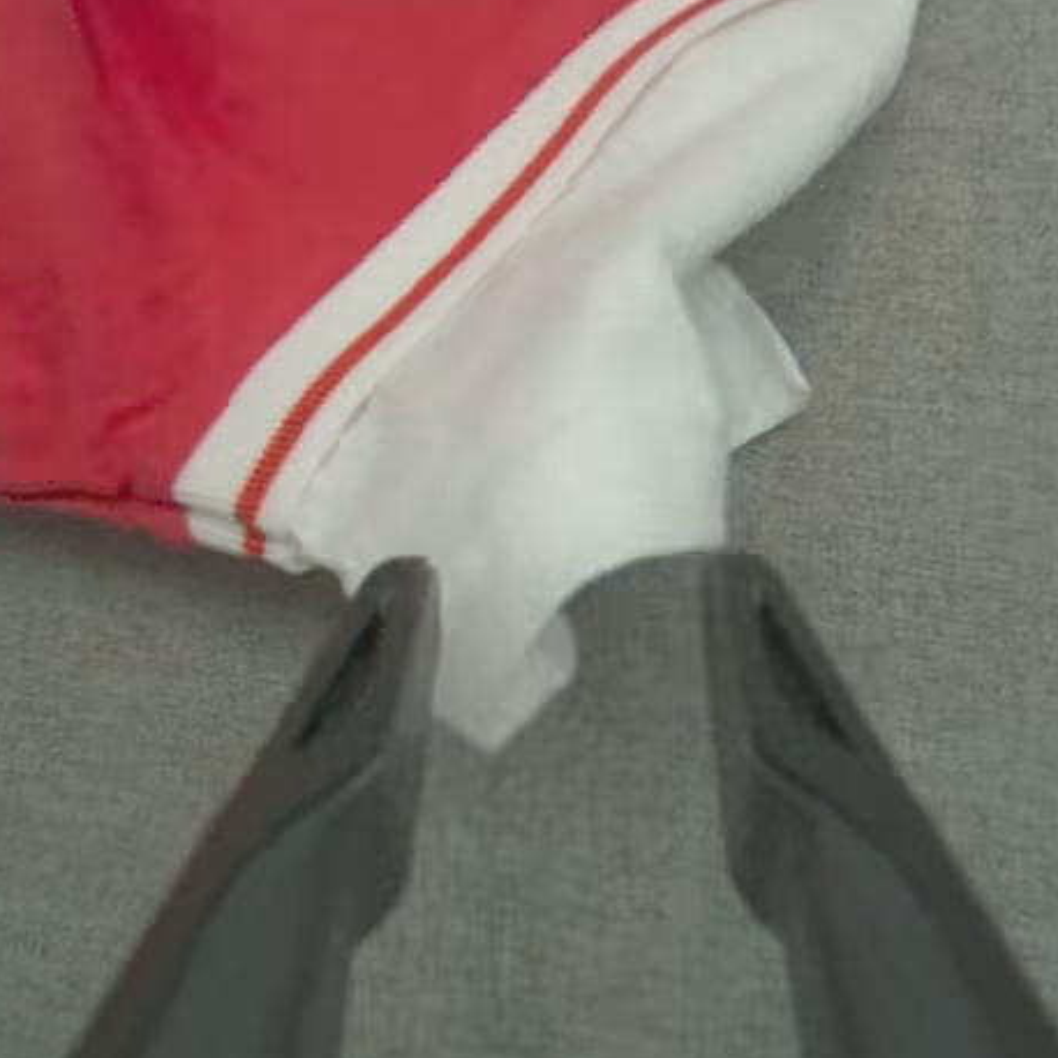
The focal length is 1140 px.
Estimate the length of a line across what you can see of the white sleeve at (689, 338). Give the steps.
Real size ≈ 4.9 cm
Edge pixels: (547, 211), (783, 422)
Size in pixels = √((783 - 547)² + (422 - 211)²) = 317 px
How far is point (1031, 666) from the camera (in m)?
0.166
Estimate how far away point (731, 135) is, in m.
0.177
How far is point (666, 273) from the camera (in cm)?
15.5
